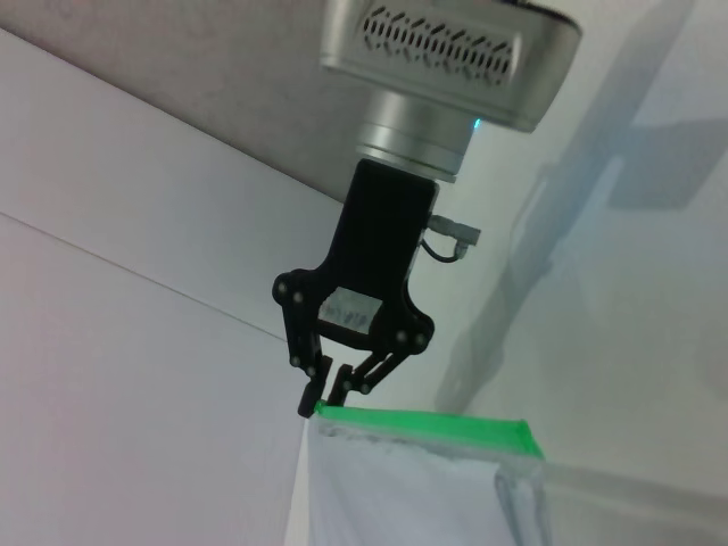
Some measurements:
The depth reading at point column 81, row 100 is 99.2 cm.
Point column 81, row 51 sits 103.9 cm from the camera.
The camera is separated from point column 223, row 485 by 71.4 cm.
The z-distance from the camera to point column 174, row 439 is 71.9 cm.
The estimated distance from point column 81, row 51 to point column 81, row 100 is 9.8 cm.
